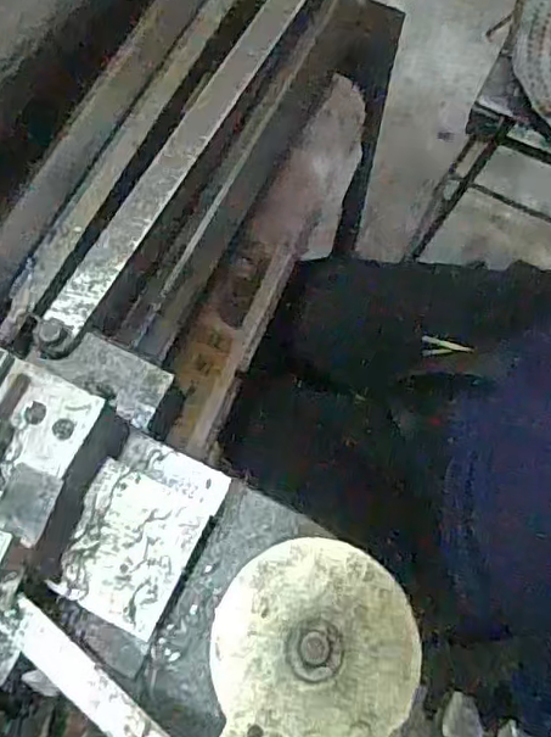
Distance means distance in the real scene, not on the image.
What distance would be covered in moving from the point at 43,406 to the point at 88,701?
0.447ft

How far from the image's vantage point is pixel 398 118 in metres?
1.48

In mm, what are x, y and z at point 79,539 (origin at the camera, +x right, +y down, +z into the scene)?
(-101, 86, 376)

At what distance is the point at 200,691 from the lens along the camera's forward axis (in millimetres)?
374

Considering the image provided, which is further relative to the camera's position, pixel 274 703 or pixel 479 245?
pixel 479 245

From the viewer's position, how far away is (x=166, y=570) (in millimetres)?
374

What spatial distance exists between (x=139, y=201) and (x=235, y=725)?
0.29 metres

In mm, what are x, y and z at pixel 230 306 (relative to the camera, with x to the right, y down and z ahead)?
(-37, -53, 582)

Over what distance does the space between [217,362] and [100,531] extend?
226 millimetres

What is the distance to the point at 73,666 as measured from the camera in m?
0.35

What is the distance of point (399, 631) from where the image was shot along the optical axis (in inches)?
13.96

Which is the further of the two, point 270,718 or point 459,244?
point 459,244

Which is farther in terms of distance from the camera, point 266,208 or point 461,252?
point 461,252

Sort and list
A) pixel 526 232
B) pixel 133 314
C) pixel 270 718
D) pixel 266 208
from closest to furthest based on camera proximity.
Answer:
pixel 270 718 → pixel 133 314 → pixel 266 208 → pixel 526 232

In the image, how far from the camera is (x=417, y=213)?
4.187 feet

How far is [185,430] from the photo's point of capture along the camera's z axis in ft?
1.91

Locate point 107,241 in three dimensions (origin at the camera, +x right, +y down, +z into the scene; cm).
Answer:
(-10.5, -7.9, 43.2)

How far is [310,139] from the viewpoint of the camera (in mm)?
621

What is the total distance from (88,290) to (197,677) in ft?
0.72

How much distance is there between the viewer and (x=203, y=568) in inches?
15.25

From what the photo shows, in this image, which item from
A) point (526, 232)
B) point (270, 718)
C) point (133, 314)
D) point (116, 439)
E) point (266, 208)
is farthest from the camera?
point (526, 232)

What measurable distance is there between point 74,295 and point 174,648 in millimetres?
202

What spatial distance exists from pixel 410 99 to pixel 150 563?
132.8 cm
